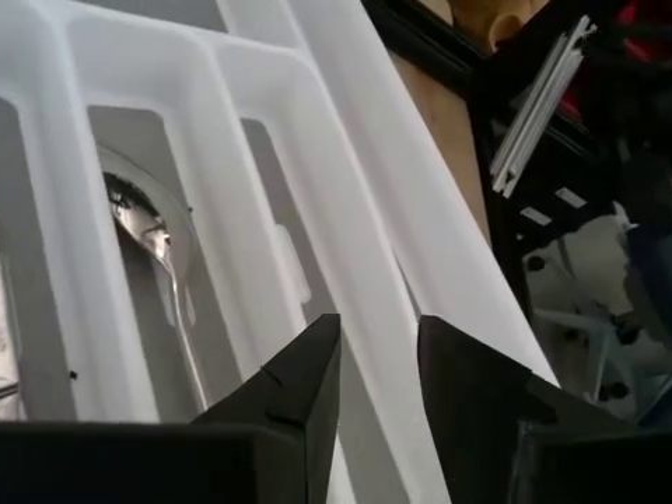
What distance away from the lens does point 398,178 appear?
10.57 inches

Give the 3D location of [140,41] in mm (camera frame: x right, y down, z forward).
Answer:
(-82, -88, 187)

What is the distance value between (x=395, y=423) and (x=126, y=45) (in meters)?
0.20

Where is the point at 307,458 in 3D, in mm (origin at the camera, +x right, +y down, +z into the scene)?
(-4, 28, 60)

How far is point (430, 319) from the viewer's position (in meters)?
0.10

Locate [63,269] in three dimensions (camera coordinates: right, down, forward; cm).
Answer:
(-9.8, 0.6, 16.0)

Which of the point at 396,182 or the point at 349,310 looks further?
the point at 396,182

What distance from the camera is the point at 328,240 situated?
0.23 meters

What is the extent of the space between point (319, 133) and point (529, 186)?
0.36 m

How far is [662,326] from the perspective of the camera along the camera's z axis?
1423 mm

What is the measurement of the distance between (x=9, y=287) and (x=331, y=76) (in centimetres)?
22.1

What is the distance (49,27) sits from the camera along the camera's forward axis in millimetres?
160

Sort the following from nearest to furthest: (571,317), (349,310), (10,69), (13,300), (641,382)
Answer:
1. (13,300)
2. (10,69)
3. (349,310)
4. (641,382)
5. (571,317)

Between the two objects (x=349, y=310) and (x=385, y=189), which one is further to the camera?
(x=385, y=189)

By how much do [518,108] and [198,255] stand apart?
1.142 ft

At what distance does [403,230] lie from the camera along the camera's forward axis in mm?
268

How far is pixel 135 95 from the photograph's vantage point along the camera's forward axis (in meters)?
0.21

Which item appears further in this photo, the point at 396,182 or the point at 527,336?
the point at 396,182

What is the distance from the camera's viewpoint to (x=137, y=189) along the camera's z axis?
18.5 centimetres

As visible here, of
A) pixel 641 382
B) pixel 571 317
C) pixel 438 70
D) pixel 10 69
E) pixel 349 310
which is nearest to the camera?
pixel 10 69

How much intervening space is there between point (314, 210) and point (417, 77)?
0.741 feet

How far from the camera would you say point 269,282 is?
18.1 centimetres
